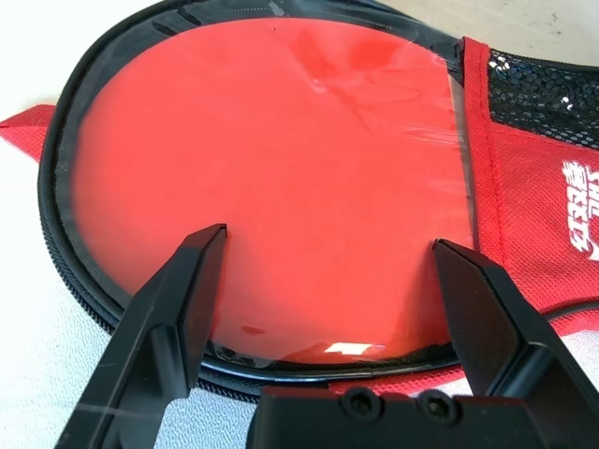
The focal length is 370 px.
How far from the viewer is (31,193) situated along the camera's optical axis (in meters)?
0.162

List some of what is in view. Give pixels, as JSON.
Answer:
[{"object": "ping-pong paddle", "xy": [281, 178]}]

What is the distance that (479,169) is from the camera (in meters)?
0.152

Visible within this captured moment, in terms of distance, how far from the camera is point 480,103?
0.168 meters

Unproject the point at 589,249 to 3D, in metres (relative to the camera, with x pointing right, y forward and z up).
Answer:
(0.114, 0.144, -0.009)

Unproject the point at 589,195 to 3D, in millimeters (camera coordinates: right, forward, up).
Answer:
(122, 154, 14)

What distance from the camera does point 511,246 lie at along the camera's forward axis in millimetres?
143

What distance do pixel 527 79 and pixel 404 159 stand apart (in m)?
0.087

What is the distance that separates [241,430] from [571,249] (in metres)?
0.142

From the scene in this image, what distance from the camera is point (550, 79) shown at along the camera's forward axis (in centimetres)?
18.0

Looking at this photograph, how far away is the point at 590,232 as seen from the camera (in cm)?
14.7

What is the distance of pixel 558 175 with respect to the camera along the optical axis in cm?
15.6

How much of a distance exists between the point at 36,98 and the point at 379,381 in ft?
0.660

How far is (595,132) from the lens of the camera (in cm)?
16.2

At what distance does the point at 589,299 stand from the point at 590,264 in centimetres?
1.4
